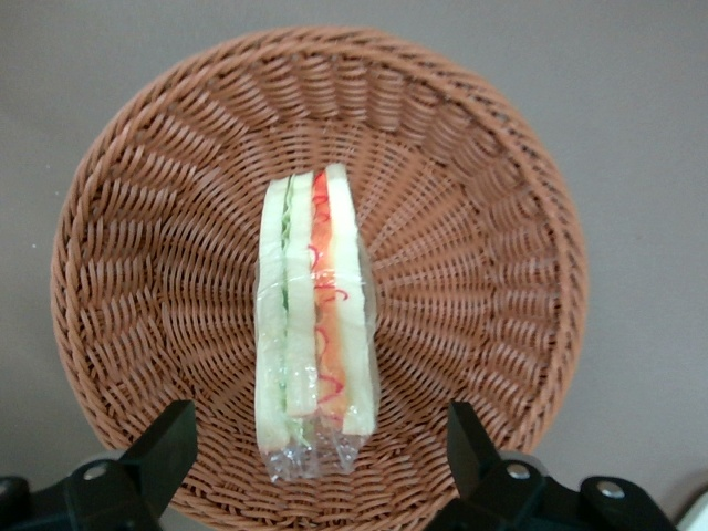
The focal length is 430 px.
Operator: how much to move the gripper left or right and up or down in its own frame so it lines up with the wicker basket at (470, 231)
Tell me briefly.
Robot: The gripper should go 3.3 in right and 2.3 in up.
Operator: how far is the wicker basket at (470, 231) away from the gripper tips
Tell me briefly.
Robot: I'd put it at 6.2 in.
